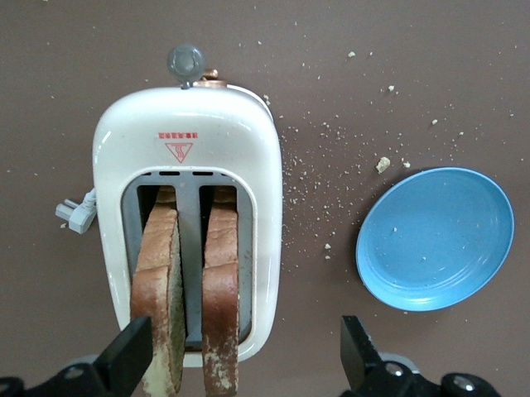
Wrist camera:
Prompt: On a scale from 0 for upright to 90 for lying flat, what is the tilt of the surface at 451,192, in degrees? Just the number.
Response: 79

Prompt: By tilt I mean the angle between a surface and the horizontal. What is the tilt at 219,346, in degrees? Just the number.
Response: 8

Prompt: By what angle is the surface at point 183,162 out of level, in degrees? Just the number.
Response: 7

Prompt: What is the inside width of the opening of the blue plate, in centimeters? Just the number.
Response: 19

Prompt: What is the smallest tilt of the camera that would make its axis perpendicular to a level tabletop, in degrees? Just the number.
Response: 19

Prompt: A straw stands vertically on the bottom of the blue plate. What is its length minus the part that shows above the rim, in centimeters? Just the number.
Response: 2

